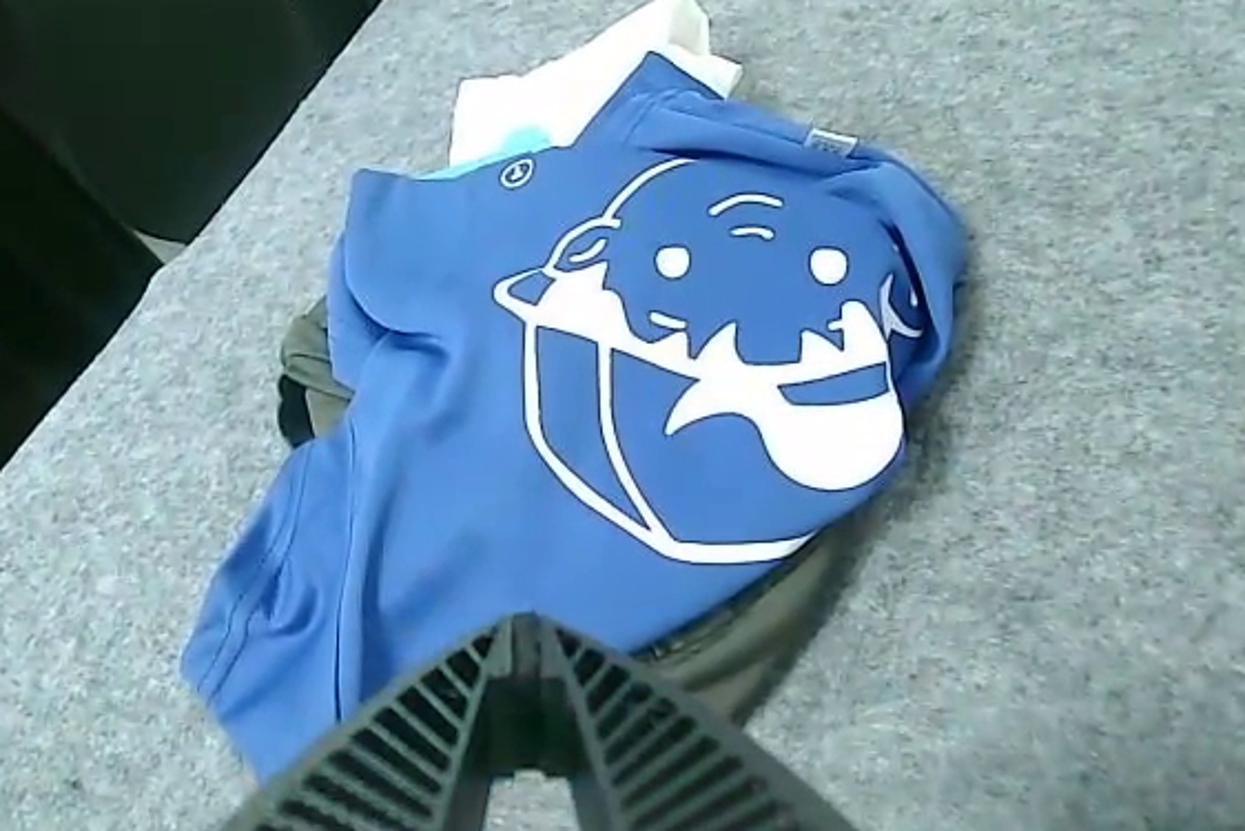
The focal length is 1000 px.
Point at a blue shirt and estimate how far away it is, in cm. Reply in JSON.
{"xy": [634, 353], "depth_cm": 26.8}
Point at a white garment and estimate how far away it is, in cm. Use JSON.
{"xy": [561, 94], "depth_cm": 37.5}
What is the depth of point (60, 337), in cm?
105.4
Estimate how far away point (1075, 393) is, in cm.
28.1
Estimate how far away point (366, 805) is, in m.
0.096
